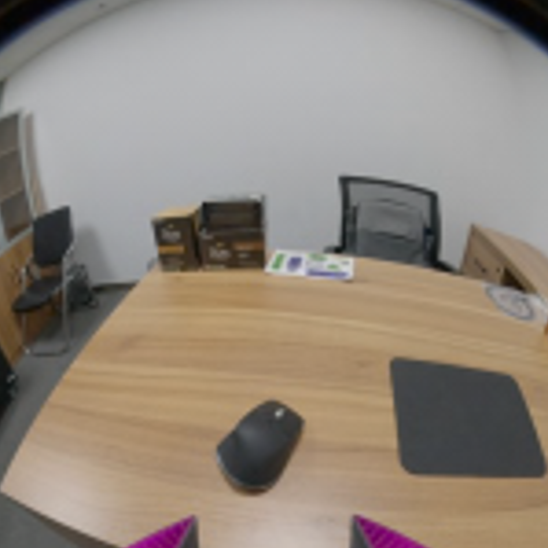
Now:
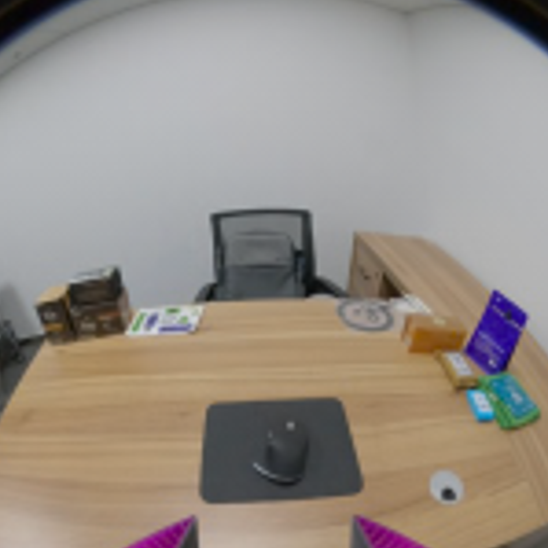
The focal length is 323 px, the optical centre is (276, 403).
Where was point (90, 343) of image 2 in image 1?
[218, 274]
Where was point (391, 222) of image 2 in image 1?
[498, 222]
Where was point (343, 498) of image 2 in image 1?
[535, 480]
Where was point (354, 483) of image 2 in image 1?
[540, 466]
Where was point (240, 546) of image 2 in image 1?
[450, 528]
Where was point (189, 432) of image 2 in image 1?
[374, 385]
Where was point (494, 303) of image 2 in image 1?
out of view
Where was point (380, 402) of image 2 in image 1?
[545, 389]
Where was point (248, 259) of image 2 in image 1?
[380, 226]
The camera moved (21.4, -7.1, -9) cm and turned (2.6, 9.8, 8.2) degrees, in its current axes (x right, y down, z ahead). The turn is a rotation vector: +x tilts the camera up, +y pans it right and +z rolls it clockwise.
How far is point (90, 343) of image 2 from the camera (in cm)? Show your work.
Same point in image 1: (218, 274)
Lens distortion: too large to triangulate
Depth: about 75.1 cm
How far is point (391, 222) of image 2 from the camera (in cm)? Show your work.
Same point in image 1: (498, 222)
Lens distortion: too large to triangulate
Depth: about 167.0 cm
